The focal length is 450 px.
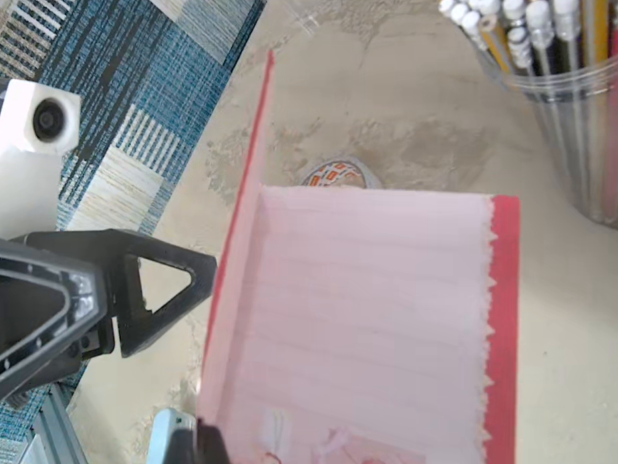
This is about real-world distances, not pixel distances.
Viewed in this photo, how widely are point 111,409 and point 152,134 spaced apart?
389mm

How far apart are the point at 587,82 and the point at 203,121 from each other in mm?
624

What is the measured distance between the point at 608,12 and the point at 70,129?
0.766 feet

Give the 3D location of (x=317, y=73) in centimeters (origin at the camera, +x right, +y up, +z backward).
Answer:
(0.7, 18.2, -56.2)

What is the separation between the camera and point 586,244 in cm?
33.1

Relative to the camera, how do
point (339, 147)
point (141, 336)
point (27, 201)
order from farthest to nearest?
point (339, 147)
point (141, 336)
point (27, 201)

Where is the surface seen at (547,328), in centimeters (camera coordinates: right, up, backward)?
(13.8, -5.3, -32.5)

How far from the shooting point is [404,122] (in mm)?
453

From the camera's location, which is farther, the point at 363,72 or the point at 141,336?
the point at 363,72

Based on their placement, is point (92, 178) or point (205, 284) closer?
point (205, 284)

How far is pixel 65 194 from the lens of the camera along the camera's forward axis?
61.8 cm

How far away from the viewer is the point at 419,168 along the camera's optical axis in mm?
423

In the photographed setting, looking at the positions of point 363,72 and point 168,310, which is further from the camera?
point 363,72

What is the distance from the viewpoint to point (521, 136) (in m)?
0.383

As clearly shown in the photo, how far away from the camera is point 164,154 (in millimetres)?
713

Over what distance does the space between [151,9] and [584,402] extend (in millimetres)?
659

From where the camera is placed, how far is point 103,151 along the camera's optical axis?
0.642m

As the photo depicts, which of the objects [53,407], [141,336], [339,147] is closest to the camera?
[141,336]

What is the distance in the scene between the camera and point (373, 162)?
0.455 m

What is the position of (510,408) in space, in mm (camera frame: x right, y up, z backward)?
(41, -35, -114)

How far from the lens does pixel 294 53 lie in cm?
60.8

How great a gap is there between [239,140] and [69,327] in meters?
0.489

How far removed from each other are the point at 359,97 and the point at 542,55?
1.008 ft
